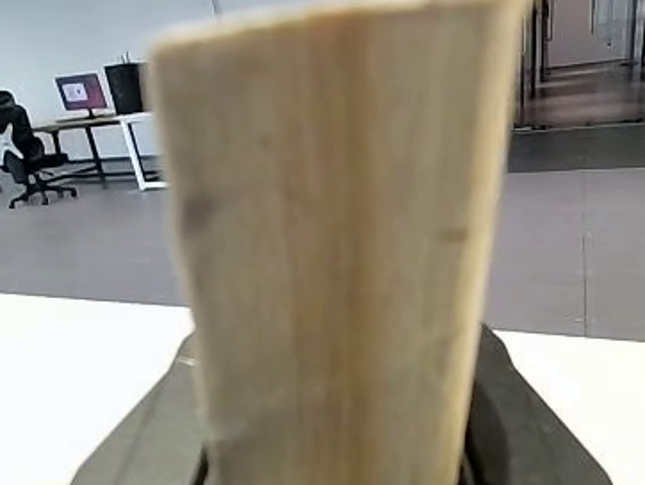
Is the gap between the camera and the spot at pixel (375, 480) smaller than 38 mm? no
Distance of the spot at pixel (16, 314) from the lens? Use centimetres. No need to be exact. It's about 64 cm away.
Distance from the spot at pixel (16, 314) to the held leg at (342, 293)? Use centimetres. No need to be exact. Close to 70 cm.
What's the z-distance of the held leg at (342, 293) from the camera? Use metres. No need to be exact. It's 0.05 m away.
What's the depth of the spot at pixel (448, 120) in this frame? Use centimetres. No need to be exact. Looks like 4 cm.
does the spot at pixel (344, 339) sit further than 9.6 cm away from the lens no
